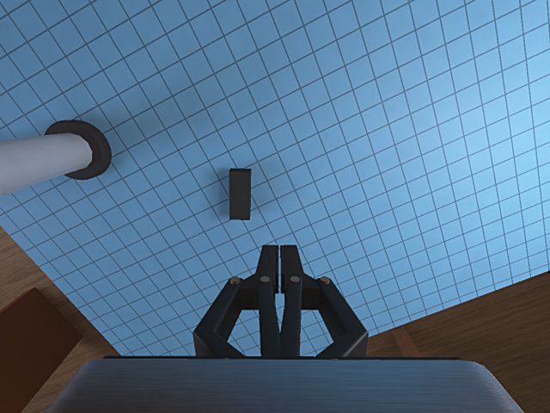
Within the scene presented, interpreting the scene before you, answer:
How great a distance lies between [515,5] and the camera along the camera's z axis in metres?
0.36

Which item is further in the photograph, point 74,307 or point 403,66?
point 74,307

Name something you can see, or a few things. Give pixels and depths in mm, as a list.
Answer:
- block (240,194): 412 mm

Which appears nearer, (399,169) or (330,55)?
(330,55)

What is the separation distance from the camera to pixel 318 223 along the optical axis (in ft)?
1.52

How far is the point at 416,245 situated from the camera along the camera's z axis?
484 millimetres

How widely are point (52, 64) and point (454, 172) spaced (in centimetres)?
64.2

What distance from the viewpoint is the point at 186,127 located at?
40.0 centimetres

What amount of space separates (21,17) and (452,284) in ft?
2.71

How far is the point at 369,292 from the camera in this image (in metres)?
0.52

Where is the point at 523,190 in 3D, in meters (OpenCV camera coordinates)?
(0.439, -0.028, 0.453)

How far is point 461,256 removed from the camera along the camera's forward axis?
495mm

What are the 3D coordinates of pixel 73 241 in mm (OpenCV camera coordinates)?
(-360, 62, 459)

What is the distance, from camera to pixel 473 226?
1.556ft

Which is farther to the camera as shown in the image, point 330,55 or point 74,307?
point 74,307

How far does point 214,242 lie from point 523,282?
82.50 inches

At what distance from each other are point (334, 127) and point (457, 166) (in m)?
0.22

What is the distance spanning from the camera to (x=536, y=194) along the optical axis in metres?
0.46
